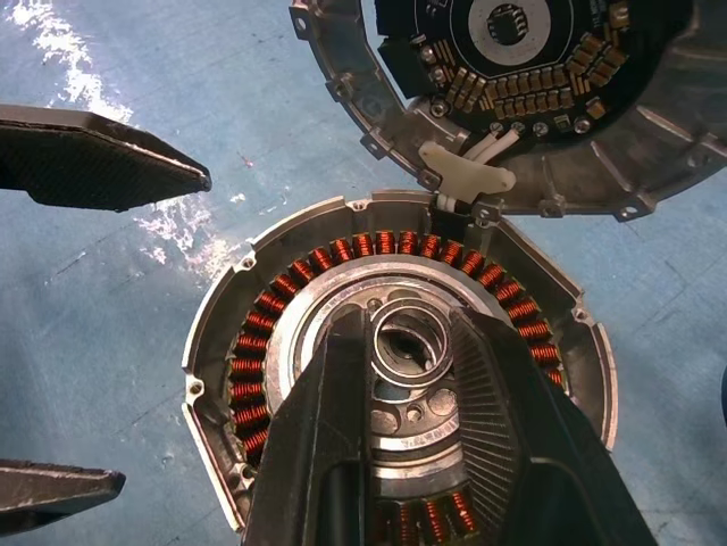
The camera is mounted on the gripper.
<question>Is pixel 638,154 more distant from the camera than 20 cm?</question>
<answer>No.</answer>
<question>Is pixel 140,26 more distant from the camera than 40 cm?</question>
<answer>No.</answer>
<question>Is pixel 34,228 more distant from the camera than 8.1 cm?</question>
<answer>Yes.</answer>
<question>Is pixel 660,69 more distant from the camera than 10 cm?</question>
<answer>No.</answer>
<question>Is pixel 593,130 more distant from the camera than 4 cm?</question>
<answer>Yes.</answer>
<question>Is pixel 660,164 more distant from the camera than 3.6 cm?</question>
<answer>Yes.</answer>
